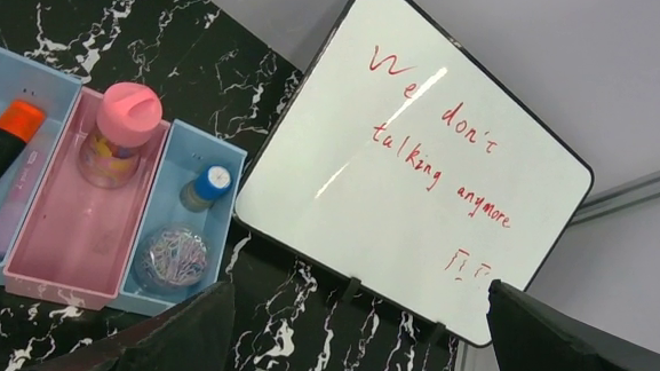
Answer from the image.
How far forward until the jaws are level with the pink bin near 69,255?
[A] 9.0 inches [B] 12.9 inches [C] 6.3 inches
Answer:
[C] 6.3 inches
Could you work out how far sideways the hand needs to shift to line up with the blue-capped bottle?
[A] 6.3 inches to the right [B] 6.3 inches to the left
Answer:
[B] 6.3 inches to the left
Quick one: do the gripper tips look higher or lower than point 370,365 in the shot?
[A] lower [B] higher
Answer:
[B] higher
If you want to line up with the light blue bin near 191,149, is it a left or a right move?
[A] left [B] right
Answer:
[A] left
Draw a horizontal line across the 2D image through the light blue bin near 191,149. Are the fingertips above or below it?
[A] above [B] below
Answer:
[B] below
